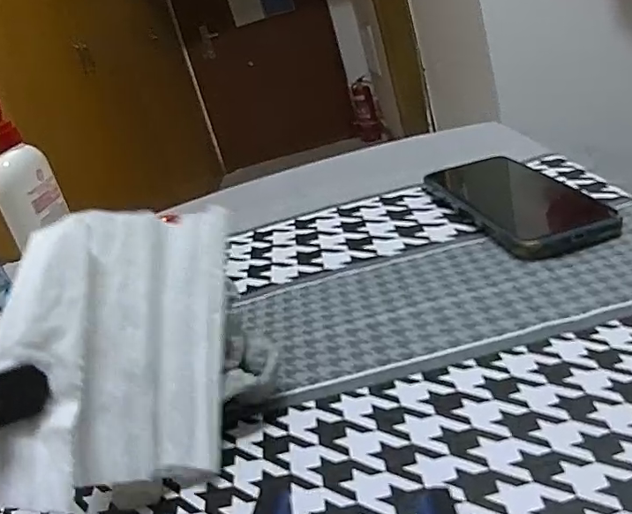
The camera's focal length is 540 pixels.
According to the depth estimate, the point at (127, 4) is 2.6 m from the camera.
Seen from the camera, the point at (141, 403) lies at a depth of 0.2 m.
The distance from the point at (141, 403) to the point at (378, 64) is 3.2 m.
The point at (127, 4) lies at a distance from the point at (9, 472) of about 3.0 m.
